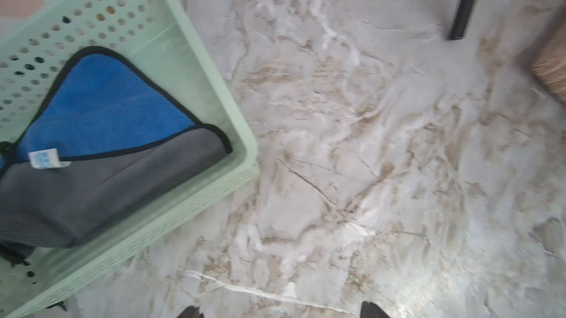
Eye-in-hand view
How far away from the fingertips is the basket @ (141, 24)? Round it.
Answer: roughly 35 centimetres
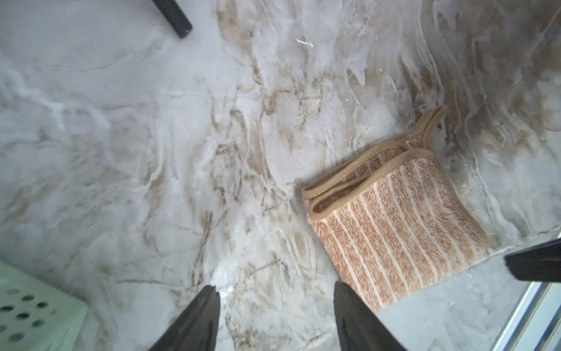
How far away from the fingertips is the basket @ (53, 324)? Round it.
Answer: roughly 23 centimetres
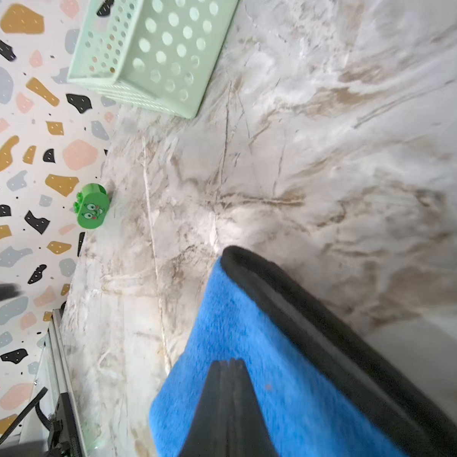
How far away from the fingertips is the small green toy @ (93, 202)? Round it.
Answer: roughly 37 centimetres
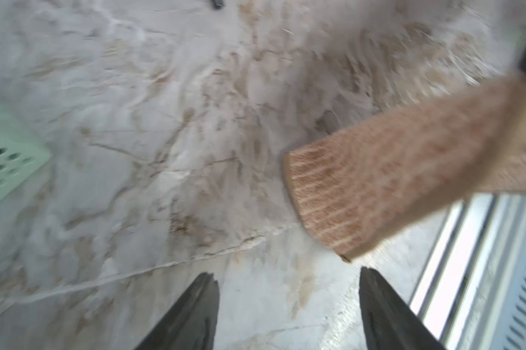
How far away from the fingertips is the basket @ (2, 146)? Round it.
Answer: roughly 29 centimetres
